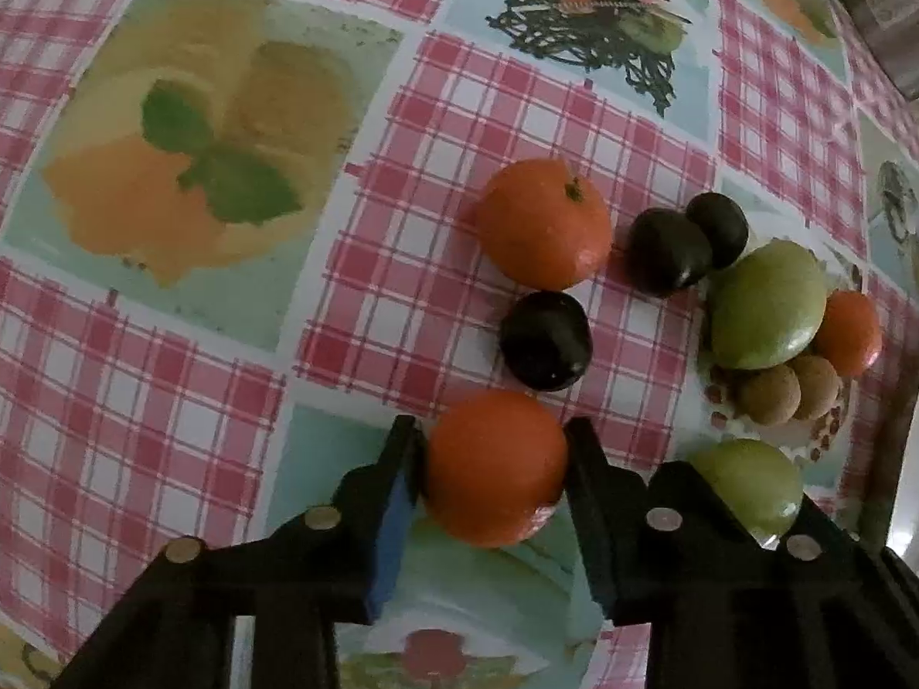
**Question:** If this photo were flipped top-to-bottom, would the green fruit at [768, 305] be to the right or left of the orange at [498, 452]?
**Answer:** Right.

**Question:** Would pulling the orange at [498, 452] toward the green fruit at [768, 305] mean dragging it to the left in the image?
**Answer:** No.

